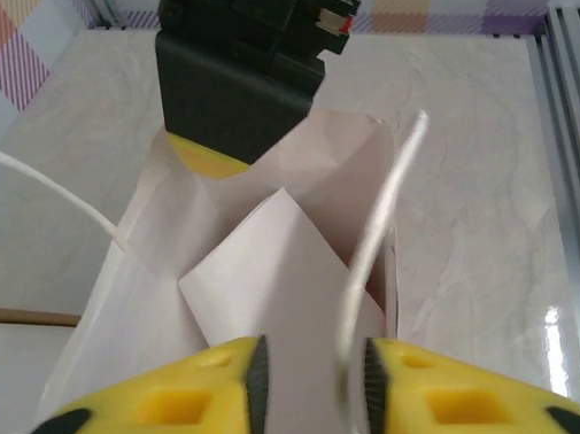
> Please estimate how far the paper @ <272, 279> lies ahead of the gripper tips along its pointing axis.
14 cm
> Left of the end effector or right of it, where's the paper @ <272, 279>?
Left
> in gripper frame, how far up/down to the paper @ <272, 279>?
Down: 9 cm
